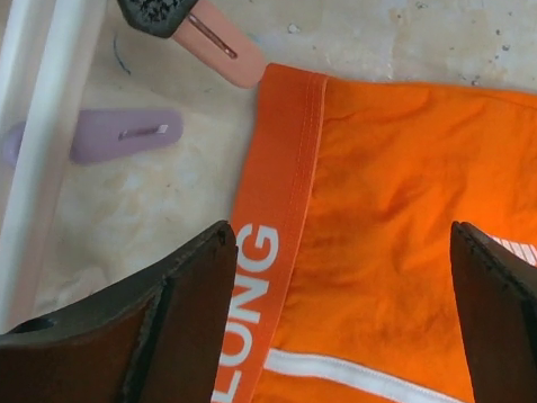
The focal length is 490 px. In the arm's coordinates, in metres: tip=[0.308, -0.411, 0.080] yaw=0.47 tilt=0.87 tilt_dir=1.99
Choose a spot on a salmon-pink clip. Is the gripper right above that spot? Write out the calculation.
Salmon-pink clip: pixel (206, 36)
Where the gripper would land: (334, 217)
Error right in the picture ≈ -0.041 m
Error up in the picture ≈ 0.060 m
Picture right, in the arm's axes = (cos(yaw), sin(yaw)) = (cos(0.47), sin(0.47)) = (0.892, 0.453)
Picture up, in the arm's axes = (-sin(yaw), cos(yaw)) = (-0.453, 0.892)
Move = error right * picture right + error up * picture up = -0.041 * (0.892, 0.453) + 0.060 * (-0.453, 0.892) = (-0.064, 0.035) m
Goal = tip + move = (0.308, -0.411) + (-0.064, 0.035) = (0.244, -0.376) m
Length of the move = sqrt((-0.064)^2 + 0.035^2) = 0.073 m
Lined up (within 0.02 m)? 0.073 >= 0.02, so no
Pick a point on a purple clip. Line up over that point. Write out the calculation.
Purple clip: pixel (117, 133)
Where the gripper would land: (334, 217)
Error right in the picture ≈ -0.090 m
Error up in the picture ≈ 0.035 m
Picture right, in the arm's axes = (cos(yaw), sin(yaw)) = (cos(0.47), sin(0.47)) = (0.892, 0.453)
Picture up, in the arm's axes = (-sin(yaw), cos(yaw)) = (-0.453, 0.892)
Move = error right * picture right + error up * picture up = -0.090 * (0.892, 0.453) + 0.035 * (-0.453, 0.892) = (-0.096, -0.010) m
Goal = tip + move = (0.308, -0.411) + (-0.096, -0.010) = (0.212, -0.421) m
Length of the move = sqrt((-0.096)^2 + (-0.010)^2) = 0.097 m
Already lined up (within 0.02 m)? 0.097 >= 0.02, so no
